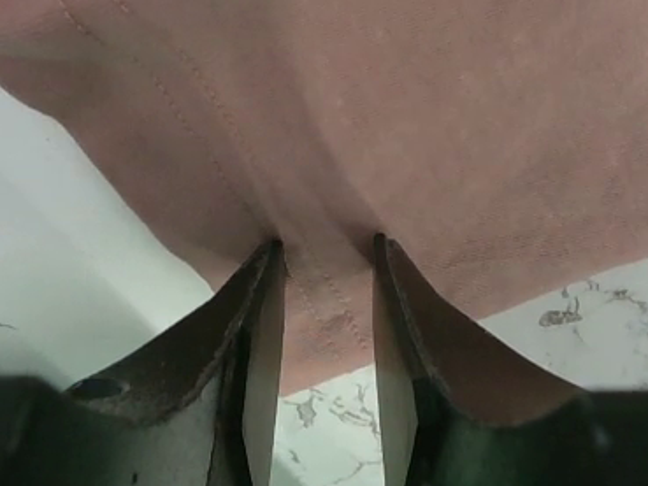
> Distance from the jaw tips to the pink cloth at pixel (527, 11) along the approach axis in m?
0.014 meters
> Whether the pink cloth at pixel (527, 11) is to the gripper's right. Write 1 for yes and 0 for no.
1
